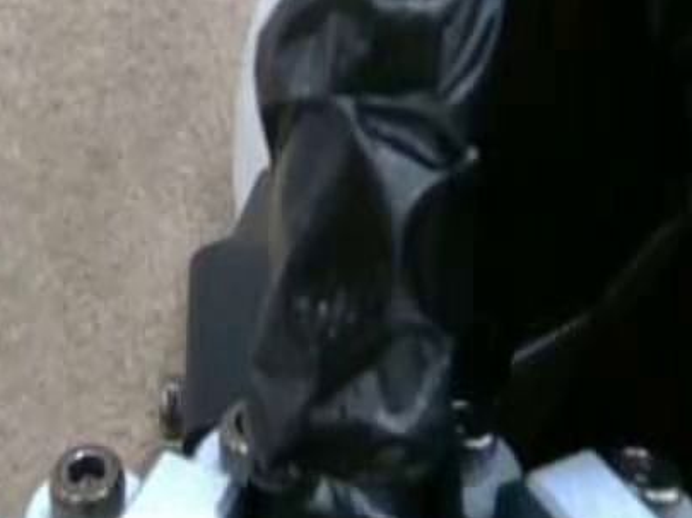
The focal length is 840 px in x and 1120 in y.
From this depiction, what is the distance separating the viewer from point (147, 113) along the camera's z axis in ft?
1.358

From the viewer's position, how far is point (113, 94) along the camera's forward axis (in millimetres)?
417

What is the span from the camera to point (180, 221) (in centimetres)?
38.4

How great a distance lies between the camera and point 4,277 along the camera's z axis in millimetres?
352

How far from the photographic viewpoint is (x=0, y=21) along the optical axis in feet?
1.414

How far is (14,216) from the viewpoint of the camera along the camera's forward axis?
36.9 centimetres

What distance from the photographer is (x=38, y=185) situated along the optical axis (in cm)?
38.0

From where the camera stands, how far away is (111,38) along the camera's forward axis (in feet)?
1.434

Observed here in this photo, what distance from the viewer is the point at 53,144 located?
1.291 feet
